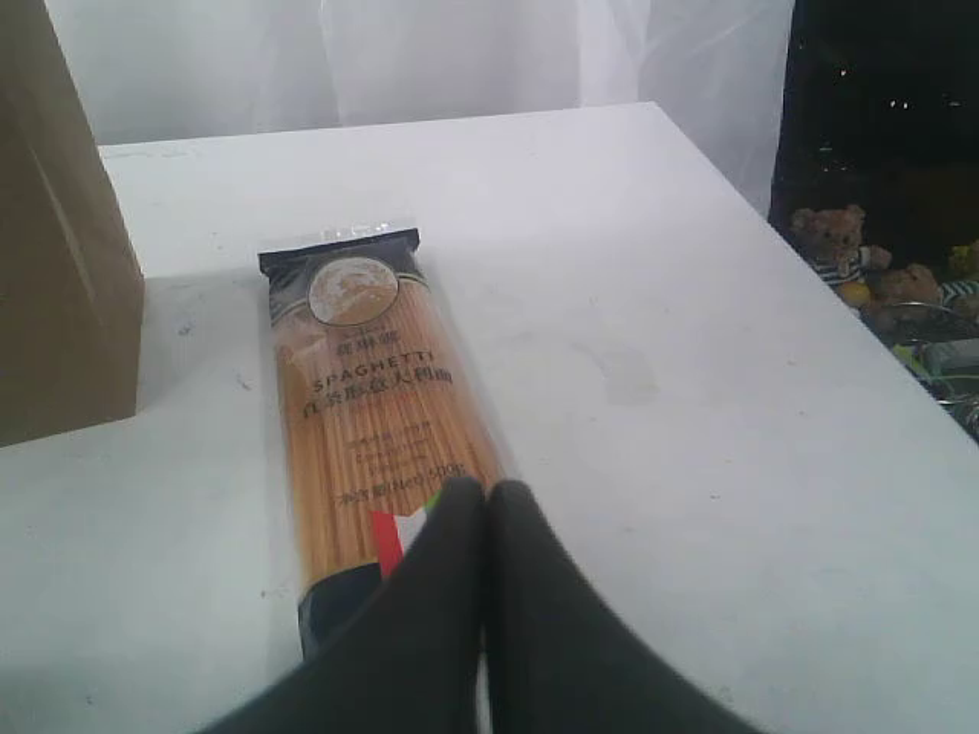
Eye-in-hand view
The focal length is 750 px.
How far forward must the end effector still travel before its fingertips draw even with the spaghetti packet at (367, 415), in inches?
Looks like 8.0 inches.
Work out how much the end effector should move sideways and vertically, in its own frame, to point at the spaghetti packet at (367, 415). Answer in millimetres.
Move 51 millimetres left and 79 millimetres down.
